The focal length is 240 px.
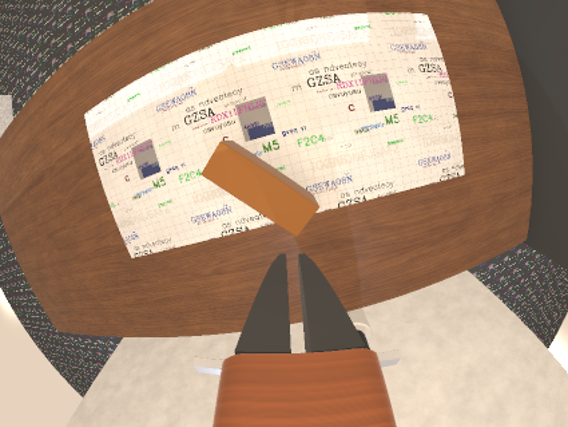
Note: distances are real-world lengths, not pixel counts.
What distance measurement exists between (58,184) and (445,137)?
28.46 inches

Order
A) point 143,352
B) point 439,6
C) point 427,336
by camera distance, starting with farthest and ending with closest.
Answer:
point 143,352 > point 427,336 > point 439,6

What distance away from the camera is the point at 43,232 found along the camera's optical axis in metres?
0.362

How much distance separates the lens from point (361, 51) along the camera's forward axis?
0.905ft

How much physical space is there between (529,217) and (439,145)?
1.167 feet

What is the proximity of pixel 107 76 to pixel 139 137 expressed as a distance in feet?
0.448

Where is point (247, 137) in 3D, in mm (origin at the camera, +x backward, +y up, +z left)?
(-315, 105, 49)

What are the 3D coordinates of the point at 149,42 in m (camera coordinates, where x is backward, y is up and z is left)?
(-0.264, 0.271, 0.209)

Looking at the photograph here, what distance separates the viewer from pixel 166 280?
0.386 m

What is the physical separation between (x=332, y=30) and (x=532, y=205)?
56.1 cm

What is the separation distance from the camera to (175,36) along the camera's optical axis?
0.870 feet

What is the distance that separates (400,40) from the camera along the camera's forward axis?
26.6 cm

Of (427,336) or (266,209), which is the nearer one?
(266,209)

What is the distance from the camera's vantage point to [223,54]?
0.912 ft

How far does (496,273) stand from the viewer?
138.3 cm

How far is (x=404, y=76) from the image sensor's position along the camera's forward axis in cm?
28.5
